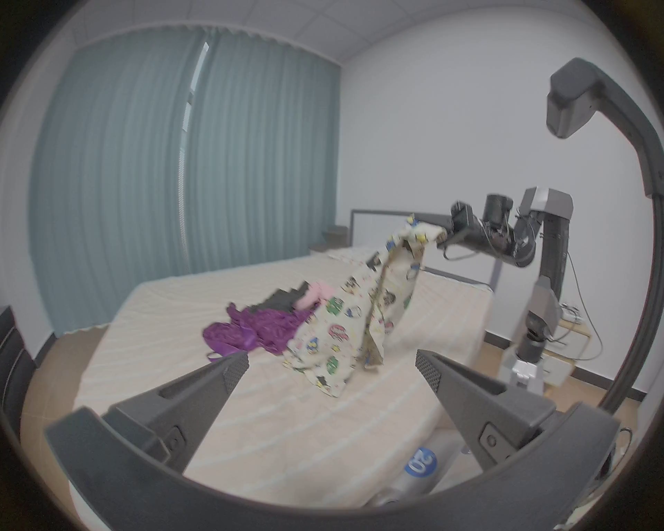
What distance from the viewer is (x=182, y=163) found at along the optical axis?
3.458ft

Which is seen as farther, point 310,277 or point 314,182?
point 314,182

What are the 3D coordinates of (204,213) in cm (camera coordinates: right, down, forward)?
(-106.3, -43.2, 128.4)

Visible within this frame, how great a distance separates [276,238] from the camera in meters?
1.768

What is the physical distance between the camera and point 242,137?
1.301 metres

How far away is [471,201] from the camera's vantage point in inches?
39.50

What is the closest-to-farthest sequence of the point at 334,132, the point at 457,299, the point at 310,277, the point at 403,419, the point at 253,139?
the point at 403,419 → the point at 457,299 → the point at 310,277 → the point at 253,139 → the point at 334,132

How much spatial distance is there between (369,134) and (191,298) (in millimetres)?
2047

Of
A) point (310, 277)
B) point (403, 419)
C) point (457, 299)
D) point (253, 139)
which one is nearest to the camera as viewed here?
point (403, 419)

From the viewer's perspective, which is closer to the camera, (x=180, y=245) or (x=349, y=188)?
(x=180, y=245)

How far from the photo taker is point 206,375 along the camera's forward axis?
0.061 m

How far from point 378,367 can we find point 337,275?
0.798 metres

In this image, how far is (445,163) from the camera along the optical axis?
108.9cm

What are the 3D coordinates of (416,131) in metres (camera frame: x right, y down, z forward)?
(0.723, -1.123, 1.191)

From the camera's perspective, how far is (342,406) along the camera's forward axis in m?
0.342

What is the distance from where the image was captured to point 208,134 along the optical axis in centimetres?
111.4

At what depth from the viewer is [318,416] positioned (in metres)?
0.315

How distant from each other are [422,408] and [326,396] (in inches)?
9.10

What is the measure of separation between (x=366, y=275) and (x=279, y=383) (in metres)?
0.350

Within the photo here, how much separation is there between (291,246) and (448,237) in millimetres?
1751

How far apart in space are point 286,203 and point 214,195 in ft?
2.292

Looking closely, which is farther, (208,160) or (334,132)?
(334,132)

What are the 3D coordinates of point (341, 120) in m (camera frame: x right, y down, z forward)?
(0.134, -1.782, 1.825)
